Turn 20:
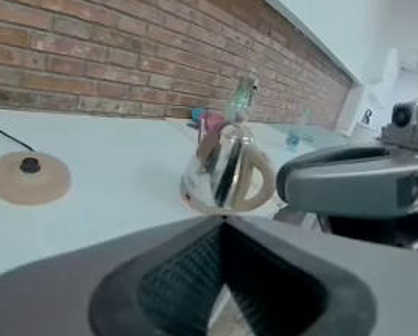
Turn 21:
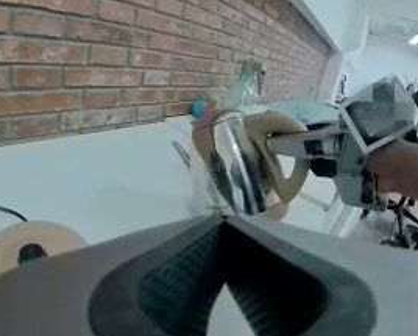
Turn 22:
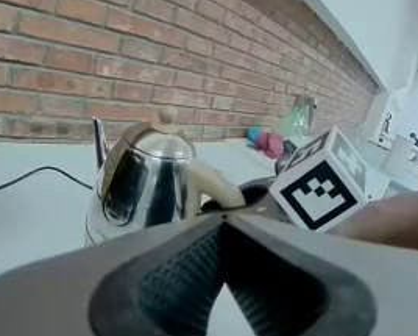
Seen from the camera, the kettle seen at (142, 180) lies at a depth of 270 mm.
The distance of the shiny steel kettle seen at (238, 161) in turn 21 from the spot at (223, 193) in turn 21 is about 52 mm.
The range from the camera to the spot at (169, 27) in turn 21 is 640 mm.
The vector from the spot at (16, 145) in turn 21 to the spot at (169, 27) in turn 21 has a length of 540 mm.
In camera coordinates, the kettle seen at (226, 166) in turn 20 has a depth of 497 mm.
